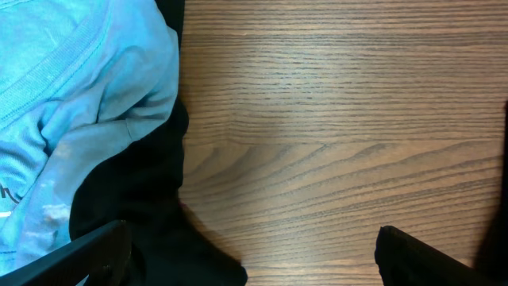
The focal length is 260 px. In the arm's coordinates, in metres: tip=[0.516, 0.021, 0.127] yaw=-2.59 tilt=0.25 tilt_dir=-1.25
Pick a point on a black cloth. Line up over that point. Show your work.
Black cloth: at (128, 191)
Spot straight below the gripper: (244, 150)
Offset right in the image ≈ -0.091 m
Offset up in the image ≈ -0.026 m
Image right, in the arm's axes = (cos(yaw), sin(yaw)) = (cos(-2.59), sin(-2.59)) = (-0.852, -0.524)
Image up, in the arm's axes = (-sin(yaw), cos(yaw)) = (0.524, -0.852)
Move = offset right × image right + offset up × image up = -0.091 × (-0.852, -0.524) + (-0.026) × (0.524, -0.852) = (0.064, 0.070) m
Target = tip + move = (0.516, 0.021) + (0.064, 0.070) = (0.580, 0.091) m
Distance to move = √(0.064² + 0.070²) = 0.095 m
Lined up to begin with (within 0.02 m)? 0.095 ≥ 0.02, so no
